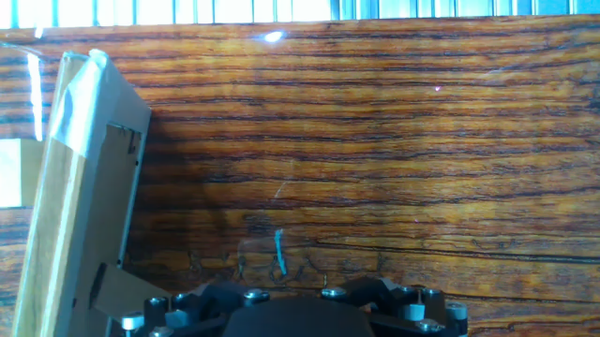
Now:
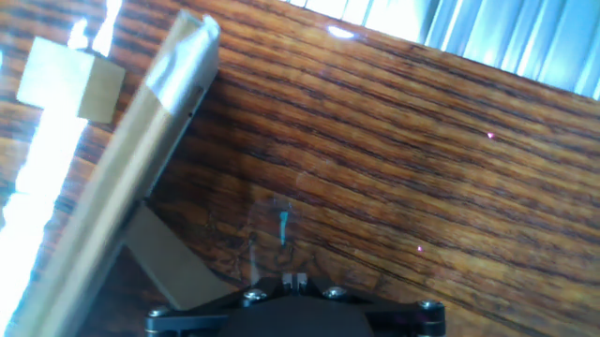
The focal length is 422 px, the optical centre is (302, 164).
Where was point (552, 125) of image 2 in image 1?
[486, 53]
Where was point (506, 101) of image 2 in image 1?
[435, 45]
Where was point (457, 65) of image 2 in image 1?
[377, 28]
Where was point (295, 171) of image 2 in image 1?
[261, 182]
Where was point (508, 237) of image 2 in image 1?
[485, 173]
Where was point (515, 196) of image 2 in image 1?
[476, 132]
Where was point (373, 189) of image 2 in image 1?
[342, 173]
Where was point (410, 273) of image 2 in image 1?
[405, 242]
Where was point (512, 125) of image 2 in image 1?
[449, 67]
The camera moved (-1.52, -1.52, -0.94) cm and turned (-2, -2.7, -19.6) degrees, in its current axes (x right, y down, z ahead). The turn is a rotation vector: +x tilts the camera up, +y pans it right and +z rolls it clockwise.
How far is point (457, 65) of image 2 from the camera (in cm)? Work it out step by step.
In image 1: (377, 28)
Lens distortion: small
Without the rotation = (377, 28) rotated by (2, 2.7, 19.6) degrees = (443, 47)
Disparity in y = 47 - 65 = -18 px
Pixels from centre = 47 - 164 = -117 px
Depth = (focal length × move down - pixels from centre × move ahead) / disparity = (422 × (-1.52) - (-117) × (-0.94)) / (-18) = (-641.44 - 109.98) / (-18) = -751.42 / (-18) = 41.7 cm
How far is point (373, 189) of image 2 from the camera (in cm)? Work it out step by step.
In image 1: (342, 173)
Lens distortion: small
Without the rotation = (342, 173) rotated by (2, 2.7, 19.6) degrees = (359, 175)
Disparity in x = 359 - 373 = -14 px
Pixels from centre = 359 - 302 = 57 px
Depth = (focal length × move right - pixels from centre × move ahead) / disparity = (422 × (-1.52) - 57 × (-0.94)) / (-14) = (-641.44 - (-53.58)) / (-14) = -587.86 / (-14) = 42.0 cm
